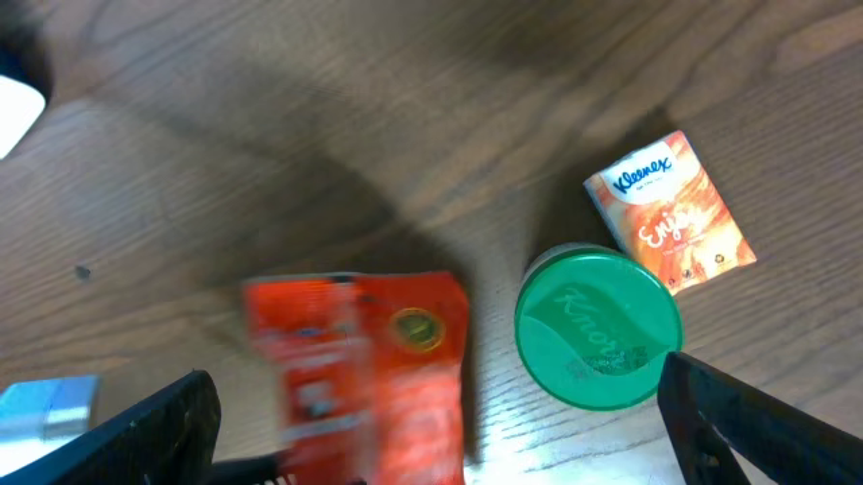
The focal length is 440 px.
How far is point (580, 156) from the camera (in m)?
0.255
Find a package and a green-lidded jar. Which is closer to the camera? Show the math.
Package: at (657, 201), depth ≈ 21.5 cm
Green-lidded jar: at (598, 315), depth ≈ 17.6 cm
Comparison: 17.6 < 21.5
Closer to the camera: green-lidded jar
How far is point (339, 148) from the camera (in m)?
0.292
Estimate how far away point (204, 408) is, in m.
0.091
